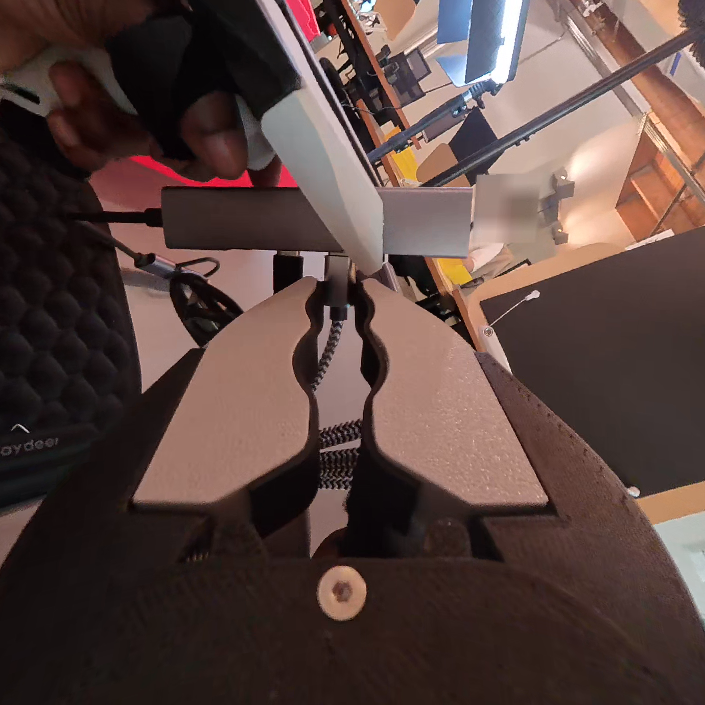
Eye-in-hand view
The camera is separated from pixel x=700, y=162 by 3664 mm.
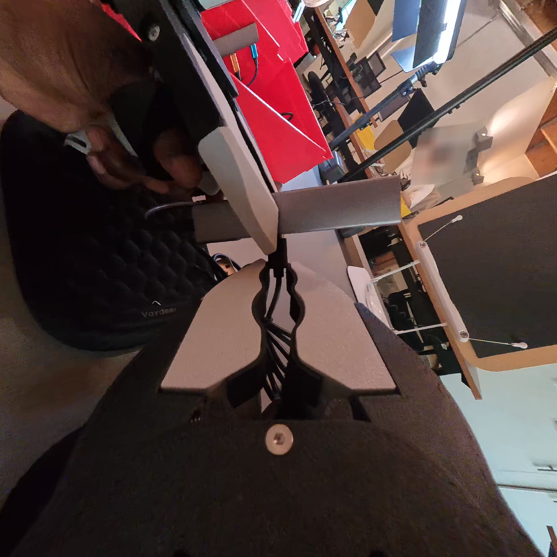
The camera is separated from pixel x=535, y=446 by 3276 mm.
